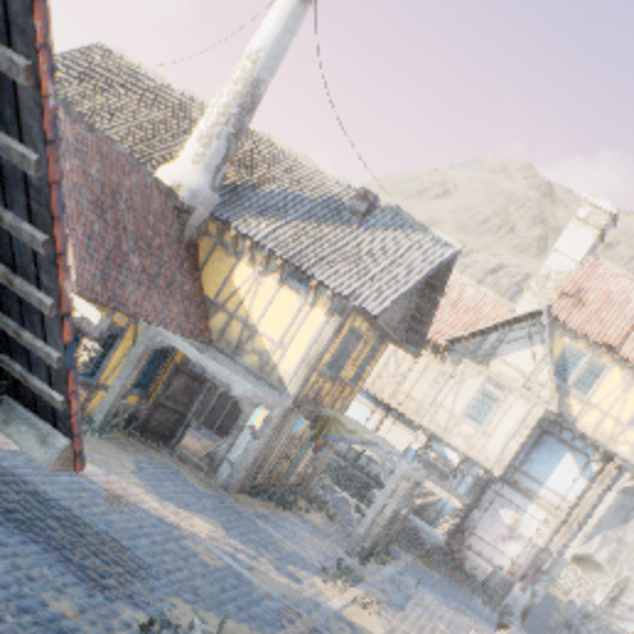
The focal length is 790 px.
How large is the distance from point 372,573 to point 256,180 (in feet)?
37.6

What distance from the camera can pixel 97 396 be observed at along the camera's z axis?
18431 mm

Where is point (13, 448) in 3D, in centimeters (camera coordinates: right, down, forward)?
(-559, 246, 1415)

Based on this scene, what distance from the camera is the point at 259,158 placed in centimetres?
2429

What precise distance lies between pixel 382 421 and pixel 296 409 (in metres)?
11.6

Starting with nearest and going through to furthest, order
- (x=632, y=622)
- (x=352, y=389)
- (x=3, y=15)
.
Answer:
1. (x=3, y=15)
2. (x=352, y=389)
3. (x=632, y=622)

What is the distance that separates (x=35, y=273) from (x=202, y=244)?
57.7 feet

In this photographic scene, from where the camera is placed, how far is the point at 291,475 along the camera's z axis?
23.0 meters

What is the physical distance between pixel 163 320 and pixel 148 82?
10.5 metres

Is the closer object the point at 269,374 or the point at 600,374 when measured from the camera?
the point at 269,374

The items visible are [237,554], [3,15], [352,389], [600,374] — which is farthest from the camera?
[600,374]

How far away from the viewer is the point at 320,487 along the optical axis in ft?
88.2

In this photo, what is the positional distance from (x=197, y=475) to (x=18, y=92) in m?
17.2

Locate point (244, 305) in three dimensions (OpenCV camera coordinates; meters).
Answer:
(-1.94, -0.13, 21.35)

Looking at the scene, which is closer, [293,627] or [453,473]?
[293,627]

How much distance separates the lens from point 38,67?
3.67 m

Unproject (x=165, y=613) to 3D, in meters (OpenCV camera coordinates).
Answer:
(-2.28, 4.46, 11.15)

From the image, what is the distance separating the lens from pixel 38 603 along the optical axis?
933cm

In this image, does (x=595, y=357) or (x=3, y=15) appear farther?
(x=595, y=357)

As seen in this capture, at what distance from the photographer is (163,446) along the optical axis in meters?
21.0

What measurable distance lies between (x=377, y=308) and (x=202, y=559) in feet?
27.0

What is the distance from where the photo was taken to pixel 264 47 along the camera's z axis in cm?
2146

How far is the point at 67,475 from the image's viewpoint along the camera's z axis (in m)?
14.4
